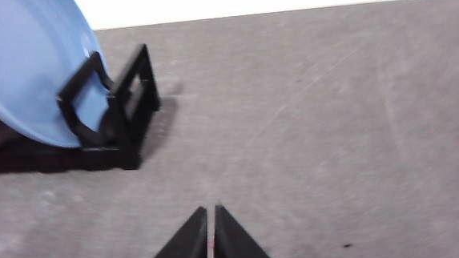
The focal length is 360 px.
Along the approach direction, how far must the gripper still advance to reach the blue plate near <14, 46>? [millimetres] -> 236 mm.
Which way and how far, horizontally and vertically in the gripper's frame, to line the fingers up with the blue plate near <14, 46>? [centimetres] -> Left 17.9 cm, up 2.5 cm.
